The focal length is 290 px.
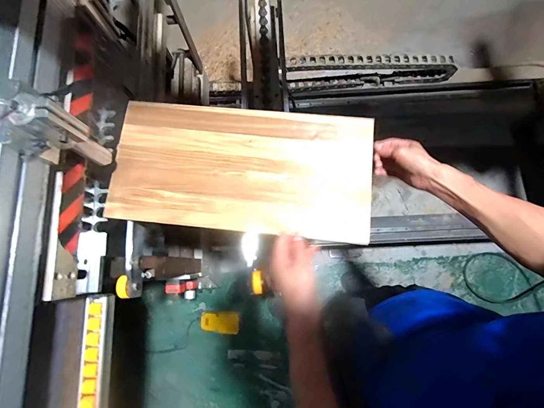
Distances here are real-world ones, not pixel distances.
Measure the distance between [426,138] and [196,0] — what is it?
1.715m

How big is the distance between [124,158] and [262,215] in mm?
329

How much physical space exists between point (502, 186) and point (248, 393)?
1745 mm

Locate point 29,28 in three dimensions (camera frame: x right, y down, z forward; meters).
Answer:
(-0.378, -0.274, 0.454)

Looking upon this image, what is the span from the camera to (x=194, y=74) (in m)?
1.220

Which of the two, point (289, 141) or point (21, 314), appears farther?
point (289, 141)

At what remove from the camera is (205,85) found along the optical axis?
1365mm

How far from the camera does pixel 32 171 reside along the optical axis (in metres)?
0.445

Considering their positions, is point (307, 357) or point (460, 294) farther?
point (460, 294)

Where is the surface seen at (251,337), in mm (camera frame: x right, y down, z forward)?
(-101, 646, 1404)

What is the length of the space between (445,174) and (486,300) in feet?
4.346

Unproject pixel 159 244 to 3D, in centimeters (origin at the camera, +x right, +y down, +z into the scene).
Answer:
(-48.3, 17.1, 124.4)

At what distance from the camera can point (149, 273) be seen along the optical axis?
0.680 metres

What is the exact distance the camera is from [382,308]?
56.9 cm

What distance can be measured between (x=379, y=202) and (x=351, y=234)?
3.526 feet

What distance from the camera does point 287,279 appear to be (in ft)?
1.414

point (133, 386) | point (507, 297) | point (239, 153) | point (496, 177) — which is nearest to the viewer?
point (239, 153)

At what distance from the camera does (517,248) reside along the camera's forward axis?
1.452 feet

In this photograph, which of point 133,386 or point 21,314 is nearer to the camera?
point 21,314

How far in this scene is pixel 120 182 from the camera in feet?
2.050

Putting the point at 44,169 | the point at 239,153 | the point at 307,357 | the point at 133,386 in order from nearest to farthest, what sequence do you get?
1. the point at 307,357
2. the point at 44,169
3. the point at 239,153
4. the point at 133,386

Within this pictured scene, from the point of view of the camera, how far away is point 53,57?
49.7cm

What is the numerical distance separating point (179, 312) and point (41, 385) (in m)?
0.973
